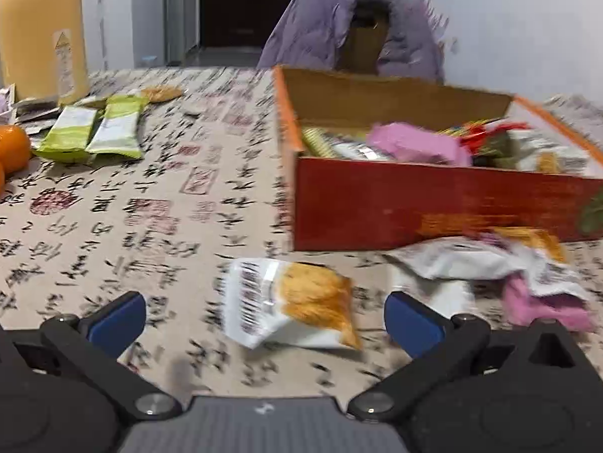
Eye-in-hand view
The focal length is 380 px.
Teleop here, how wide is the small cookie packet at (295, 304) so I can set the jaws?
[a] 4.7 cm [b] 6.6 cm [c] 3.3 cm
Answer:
b
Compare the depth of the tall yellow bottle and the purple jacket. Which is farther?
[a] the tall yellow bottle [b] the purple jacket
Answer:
b
